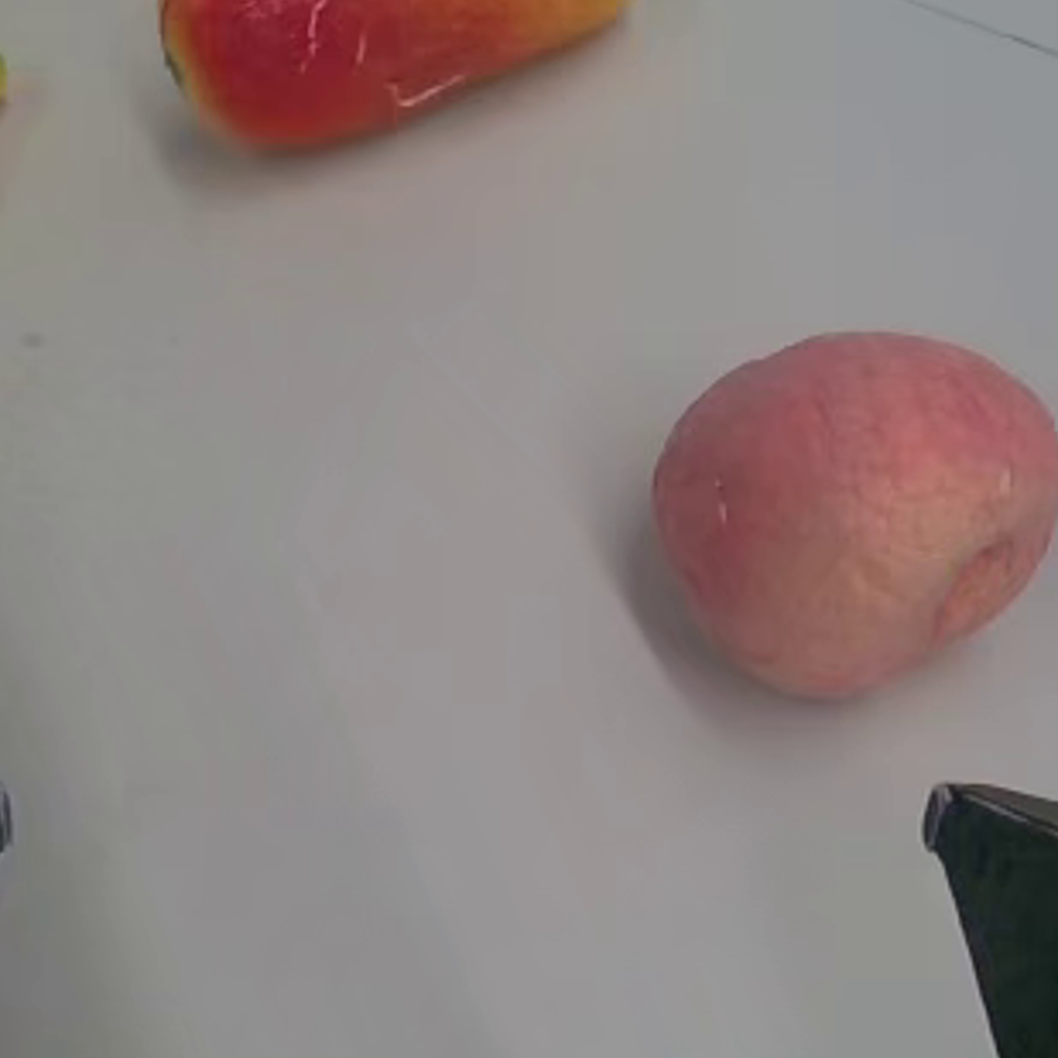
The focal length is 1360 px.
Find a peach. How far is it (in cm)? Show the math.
Location: (864, 505)
Opposite edges: (686, 596), (1039, 400)
Size in the image = √((1039 - 686)² + (596 - 400)²) = 404 px
True size ≈ 5.8 cm
Depth = focal length × true size / size in the image = 1360 × 5.8 / 404 = 19.5 cm
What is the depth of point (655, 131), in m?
0.309
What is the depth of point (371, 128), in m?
0.313
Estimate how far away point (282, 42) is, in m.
0.272
